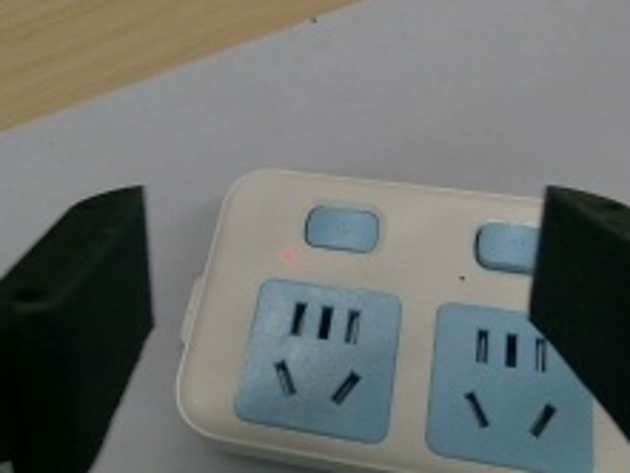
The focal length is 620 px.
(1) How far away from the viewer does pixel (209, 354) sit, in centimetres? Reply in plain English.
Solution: Looking through the camera, pixel (209, 354) is about 14.4 cm away.
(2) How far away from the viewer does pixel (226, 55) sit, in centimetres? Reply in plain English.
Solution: The camera sees pixel (226, 55) at a depth of 22.1 cm.
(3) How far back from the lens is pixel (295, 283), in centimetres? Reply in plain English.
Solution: The distance from the camera to pixel (295, 283) is 14.9 cm.
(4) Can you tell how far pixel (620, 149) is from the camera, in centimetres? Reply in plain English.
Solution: In camera coordinates, pixel (620, 149) has a depth of 19.3 cm.
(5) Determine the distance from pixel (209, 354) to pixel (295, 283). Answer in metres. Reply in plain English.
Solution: Pixel (209, 354) and pixel (295, 283) sit about 0.026 m from each other.
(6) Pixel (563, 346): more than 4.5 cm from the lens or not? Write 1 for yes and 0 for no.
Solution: 1
